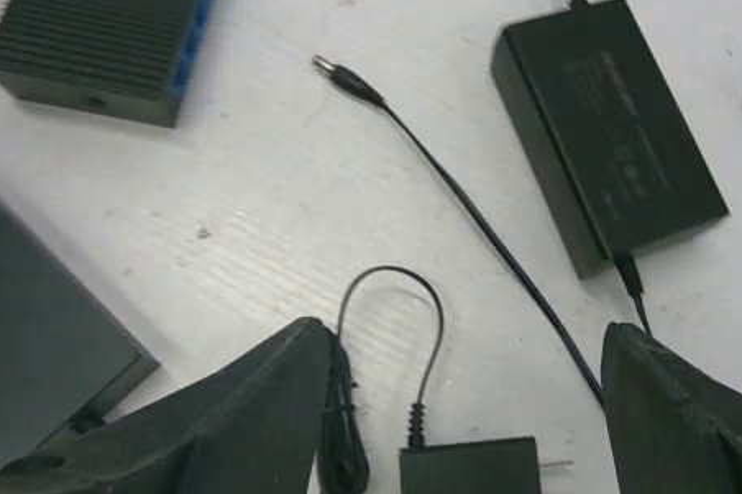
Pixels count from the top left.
> Splitting the photo into two halves along a vertical line through the gripper, is the power adapter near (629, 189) found in the left or right part?
Right.
> Would tapping the power adapter from the left move it closer to the middle of the image?
No.
